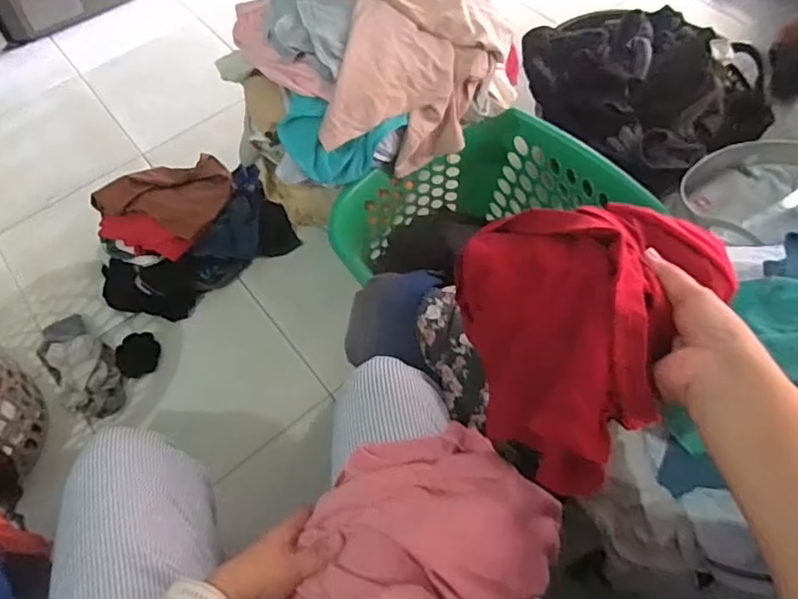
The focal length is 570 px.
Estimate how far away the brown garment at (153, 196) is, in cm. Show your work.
Opposite edges: (94, 208), (230, 171)
True size ≈ 28.5 cm
Apparent size = √((230 − 94)² + (208 − 171)²) = 141 px
Depth = focal length × true size / apparent size = 570 × 28.5 / 141 = 115.2 cm
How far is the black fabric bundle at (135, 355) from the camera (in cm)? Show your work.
Opposite edges: (113, 353), (161, 353)
True size ≈ 9.7 cm
Apparent size = 161 − 113 = 48 px
Depth = focal length × true size / apparent size = 570 × 9.7 / 48 = 115.2 cm
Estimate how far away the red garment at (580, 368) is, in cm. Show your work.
Opposite edges: (580, 207), (580, 498)
True size ≈ 24.8 cm
Apparent size = 498 − 207 = 291 px
Depth = focal length × true size / apparent size = 570 × 24.8 / 291 = 48.6 cm
